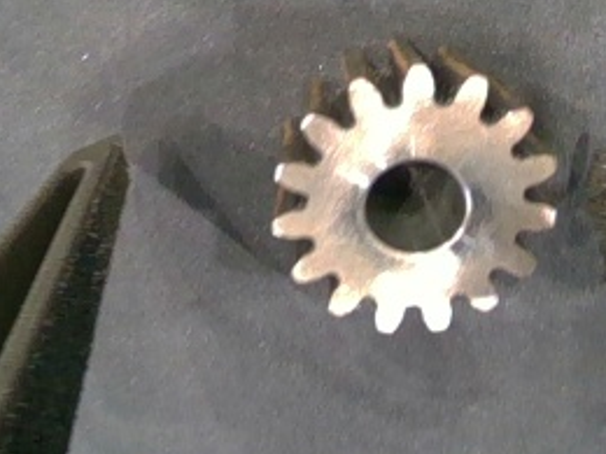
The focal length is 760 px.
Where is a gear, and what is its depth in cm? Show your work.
Location: (420, 217)
Endpoints: (333, 313), (488, 81)
Size in pixels = sqrt((488 - 333)^2 + (313 - 81)^2) = 279 px
True size: about 4.0 cm
Distance from the camera = focal length * true size / size in pixels = 760 * 4.0 / 279 = 10.9 cm
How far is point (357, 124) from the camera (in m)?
0.10
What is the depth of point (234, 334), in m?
0.15
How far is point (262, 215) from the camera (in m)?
0.14
